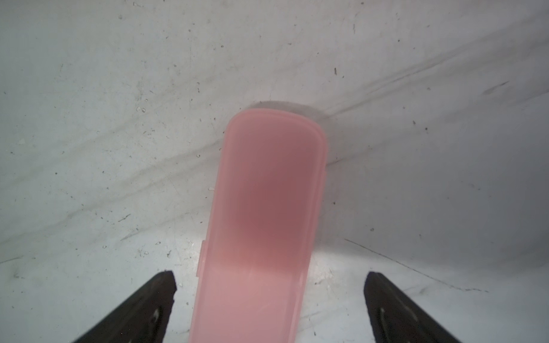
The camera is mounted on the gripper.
the depth at the spot at column 209, row 58? [m]
0.163
How far off is the spot at column 106, row 14 from whoever took this picture? [m]
0.173
Relative to the spot at column 406, row 256, how far back does the spot at column 134, row 39 sit? [m]
0.024
